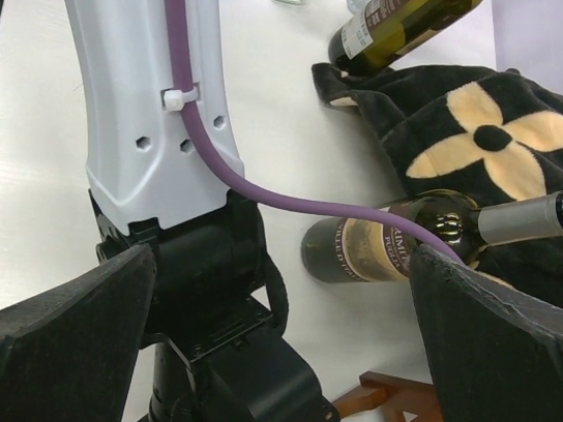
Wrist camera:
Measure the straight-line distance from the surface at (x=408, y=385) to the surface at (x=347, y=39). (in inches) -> 15.8 inches
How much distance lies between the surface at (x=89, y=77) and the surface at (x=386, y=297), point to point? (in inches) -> 18.2 inches
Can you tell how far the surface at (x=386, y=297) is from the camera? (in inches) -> 21.9 inches
